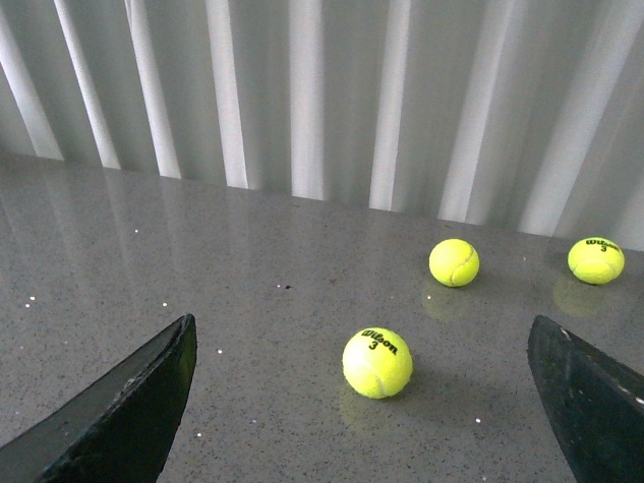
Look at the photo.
(1) In this picture, how far from the camera is pixel <111, 25>?
Solution: The camera is 724 mm from pixel <111, 25>.
(2) Please identify which of pixel <111, 322> and pixel <184, 14> is nearest the camera.
Solution: That would be pixel <111, 322>.
(3) Depth order question: does pixel <269, 125> come after pixel <330, 299> going away from the camera? Write 1 for yes and 0 for no.
Solution: 1
